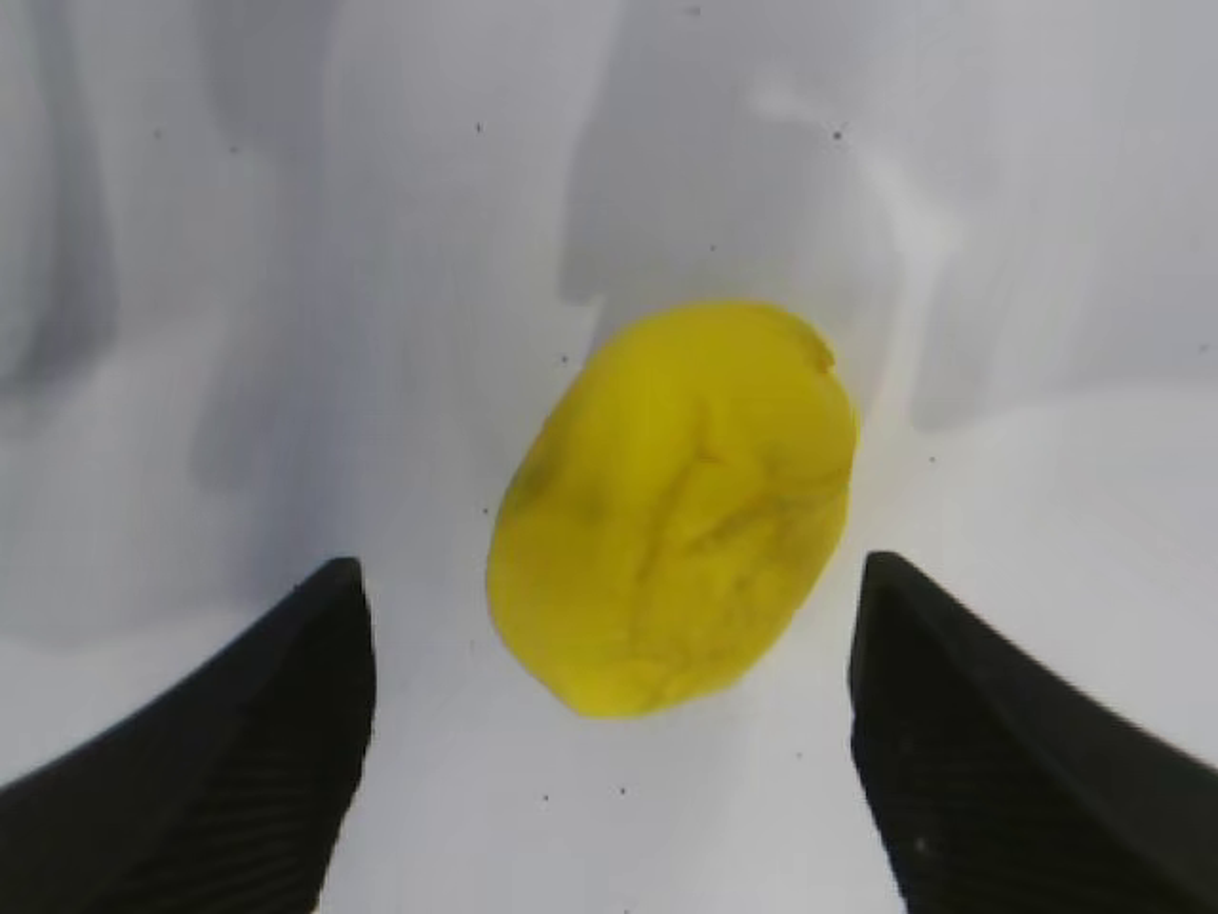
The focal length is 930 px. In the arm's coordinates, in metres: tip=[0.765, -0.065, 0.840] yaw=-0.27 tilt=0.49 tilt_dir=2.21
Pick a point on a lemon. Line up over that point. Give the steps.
Lemon: at (670, 524)
Where the gripper would land: (645, 582)
Offset right in the picture ≈ 0.004 m
Offset up in the picture ≈ 0.009 m
Picture right, in the arm's axes = (cos(yaw), sin(yaw)) = (cos(-0.27), sin(-0.27)) = (0.964, -0.267)
Picture up, in the arm's axes = (-sin(yaw), cos(yaw)) = (0.267, 0.964)
Move = offset right · picture right + offset up · picture up = 0.004 · (0.964, -0.267) + 0.009 · (0.267, 0.964) = (0.006, 0.008) m
Goal = tip + move = (0.765, -0.065) + (0.006, 0.008) = (0.771, -0.057) m
Length of the move = √(0.006² + 0.008²) = 0.010 m
Lined up already (within 0.02 m)? 0.010 < 0.02, so yes
